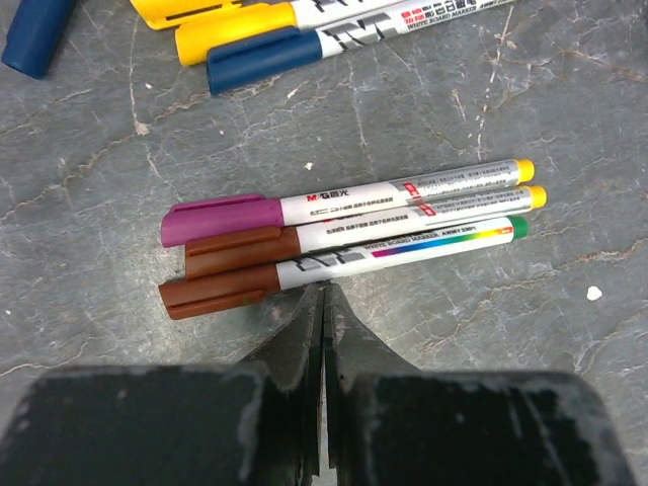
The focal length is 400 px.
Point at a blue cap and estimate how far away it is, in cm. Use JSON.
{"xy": [239, 63], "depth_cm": 13.3}
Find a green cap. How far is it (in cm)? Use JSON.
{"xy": [520, 227], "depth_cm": 15.7}
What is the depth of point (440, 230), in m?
0.151
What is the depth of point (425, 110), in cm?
15.5
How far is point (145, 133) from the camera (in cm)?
13.8
